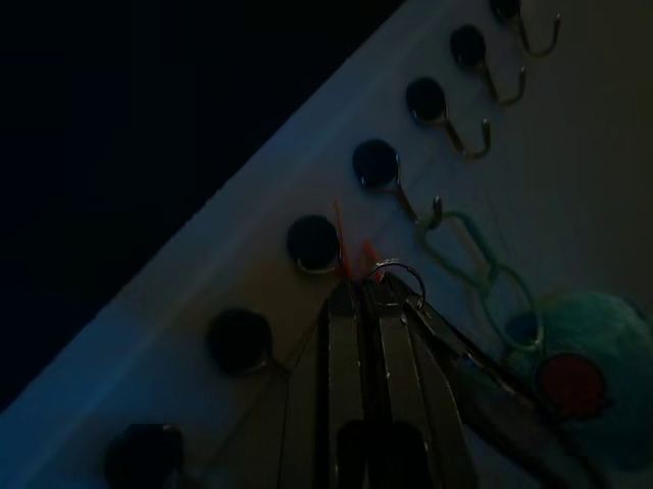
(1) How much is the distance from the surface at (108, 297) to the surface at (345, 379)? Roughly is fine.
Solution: 8 cm
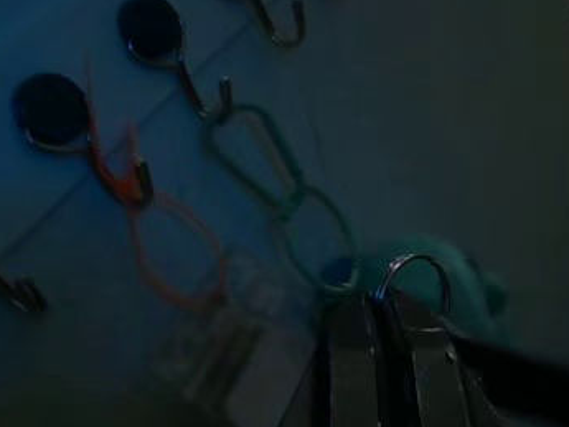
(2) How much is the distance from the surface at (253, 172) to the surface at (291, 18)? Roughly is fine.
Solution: 6 cm
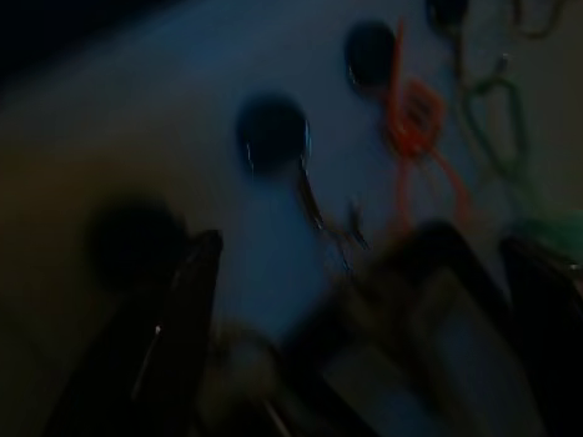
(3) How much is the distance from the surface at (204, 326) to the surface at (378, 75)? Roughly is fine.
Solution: 9 cm
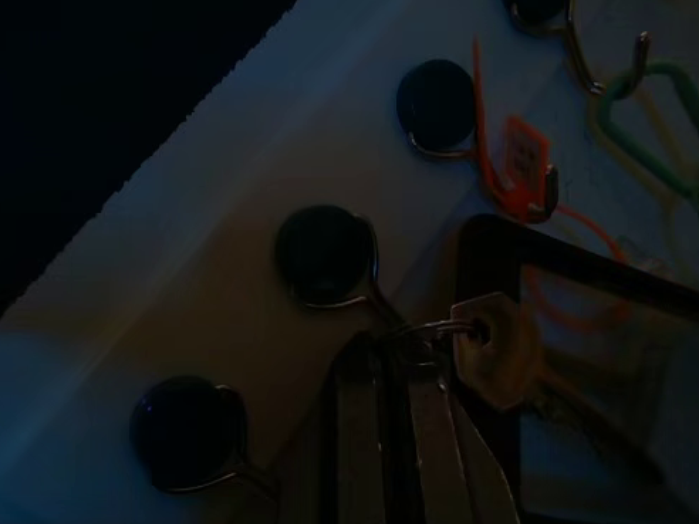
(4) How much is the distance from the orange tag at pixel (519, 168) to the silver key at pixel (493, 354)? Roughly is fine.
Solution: 5 cm
